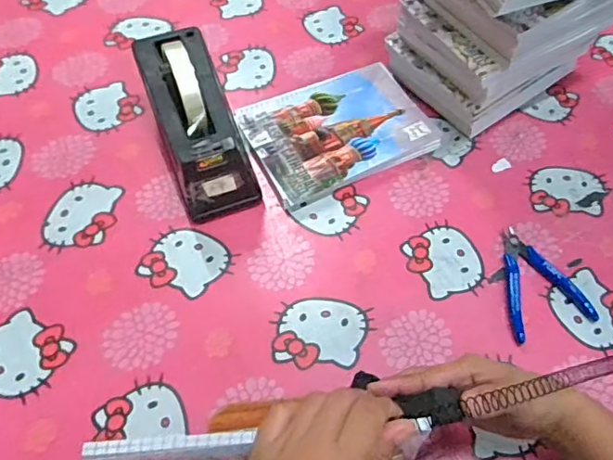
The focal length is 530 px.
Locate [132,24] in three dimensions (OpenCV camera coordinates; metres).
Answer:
(-0.238, -0.288, 0.777)

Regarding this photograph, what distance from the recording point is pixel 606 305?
0.49 m

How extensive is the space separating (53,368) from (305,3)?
0.58m

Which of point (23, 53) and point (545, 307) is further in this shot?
point (23, 53)

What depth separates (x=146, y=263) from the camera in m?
0.56

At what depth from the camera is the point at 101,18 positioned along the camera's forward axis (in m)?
0.79

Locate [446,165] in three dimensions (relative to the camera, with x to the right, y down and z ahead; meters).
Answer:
(0.165, -0.075, 0.599)

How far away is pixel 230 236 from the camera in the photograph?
57.2cm

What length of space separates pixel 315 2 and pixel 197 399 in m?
0.59

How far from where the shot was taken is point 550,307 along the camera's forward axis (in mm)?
497

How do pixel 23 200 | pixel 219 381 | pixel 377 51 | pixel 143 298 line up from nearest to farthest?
1. pixel 219 381
2. pixel 143 298
3. pixel 23 200
4. pixel 377 51

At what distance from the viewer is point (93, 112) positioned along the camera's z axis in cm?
68.5

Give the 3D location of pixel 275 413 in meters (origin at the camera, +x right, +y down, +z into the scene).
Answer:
(-0.016, 0.105, 0.310)

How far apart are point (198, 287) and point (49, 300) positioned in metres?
0.14

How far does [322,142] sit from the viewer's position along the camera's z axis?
61.1 cm

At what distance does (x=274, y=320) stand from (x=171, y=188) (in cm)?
20.0

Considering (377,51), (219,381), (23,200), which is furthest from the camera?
(377,51)

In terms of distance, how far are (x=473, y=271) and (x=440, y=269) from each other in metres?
0.03

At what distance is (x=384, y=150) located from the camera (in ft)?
1.95

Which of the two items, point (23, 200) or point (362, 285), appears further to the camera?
point (23, 200)

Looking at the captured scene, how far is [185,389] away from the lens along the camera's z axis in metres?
0.49

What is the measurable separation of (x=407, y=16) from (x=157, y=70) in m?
0.28

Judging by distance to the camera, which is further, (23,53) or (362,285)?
(23,53)
